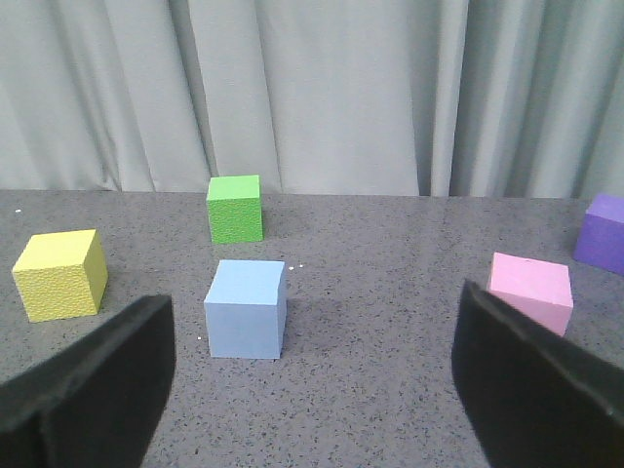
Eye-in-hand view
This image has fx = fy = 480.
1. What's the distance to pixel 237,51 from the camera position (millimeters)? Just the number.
581
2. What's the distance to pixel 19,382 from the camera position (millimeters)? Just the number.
69
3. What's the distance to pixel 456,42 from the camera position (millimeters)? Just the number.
584
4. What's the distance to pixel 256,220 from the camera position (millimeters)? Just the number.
564
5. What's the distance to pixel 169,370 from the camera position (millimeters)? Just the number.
101
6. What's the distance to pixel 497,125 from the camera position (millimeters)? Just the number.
642
